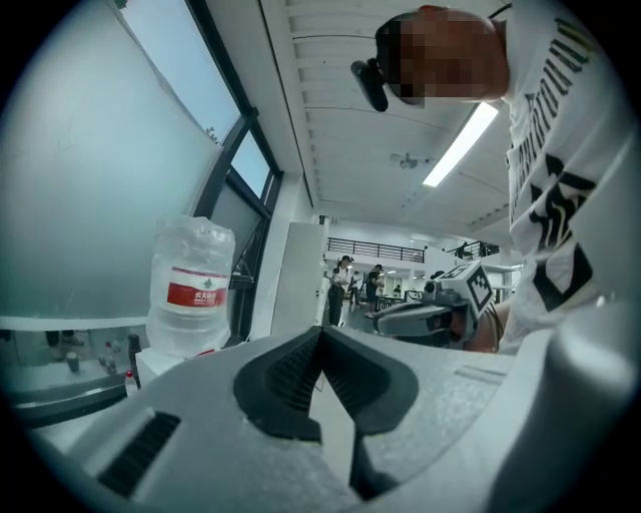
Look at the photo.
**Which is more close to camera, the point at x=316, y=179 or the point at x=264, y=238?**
The nearer one is the point at x=264, y=238.

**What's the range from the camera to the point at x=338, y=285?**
Its depth is about 3.2 m.

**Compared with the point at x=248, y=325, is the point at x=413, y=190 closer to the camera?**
No.

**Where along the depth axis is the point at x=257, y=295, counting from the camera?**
It's about 1.8 m away.

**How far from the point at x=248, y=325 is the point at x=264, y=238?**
Approximately 1.1 m.

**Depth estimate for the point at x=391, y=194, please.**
2.5 m or so.

